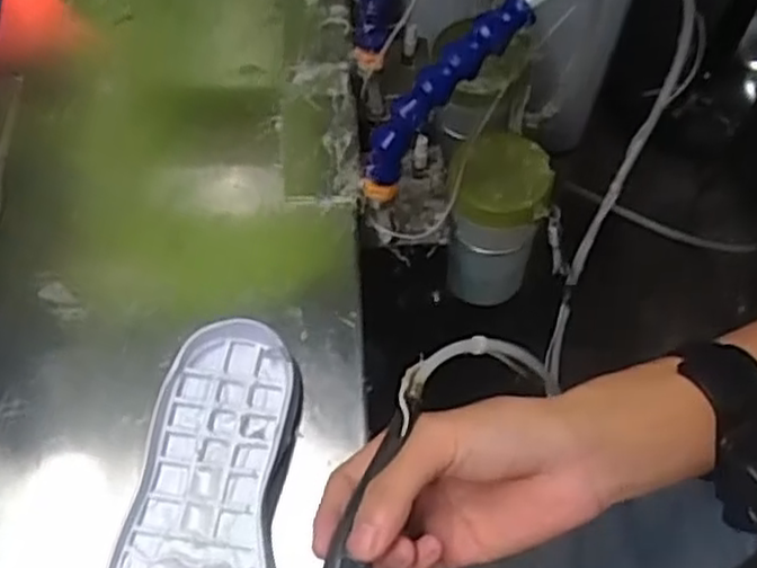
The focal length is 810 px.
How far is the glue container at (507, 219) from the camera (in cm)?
61.9
